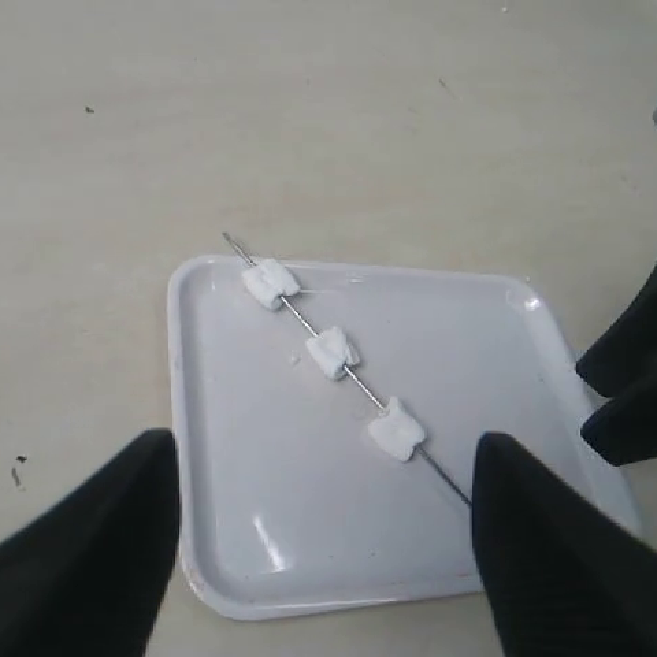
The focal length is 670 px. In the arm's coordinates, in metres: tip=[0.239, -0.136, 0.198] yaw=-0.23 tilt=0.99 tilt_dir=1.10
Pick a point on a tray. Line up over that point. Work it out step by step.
Tray: at (299, 549)
Going straight down, the gripper lands at: (149, 636)
Offset right in the picture ≈ 0.063 m
Offset up in the picture ≈ 0.038 m
Picture right, in the arm's axes = (cos(yaw), sin(yaw)) = (cos(-0.23), sin(-0.23)) = (0.974, -0.228)
Picture up, in the arm's axes = (-sin(yaw), cos(yaw)) = (0.228, 0.974)
Move = offset right × picture right + offset up × picture up = 0.063 × (0.974, -0.228) + 0.038 × (0.228, 0.974) = (0.070, 0.023) m
Target = tip + move = (0.239, -0.136) + (0.070, 0.023) = (0.309, -0.113) m
Length of the move = √(0.070² + 0.023²) = 0.074 m
Lined up already (within 0.02 m)? 0.074 ≥ 0.02, so no
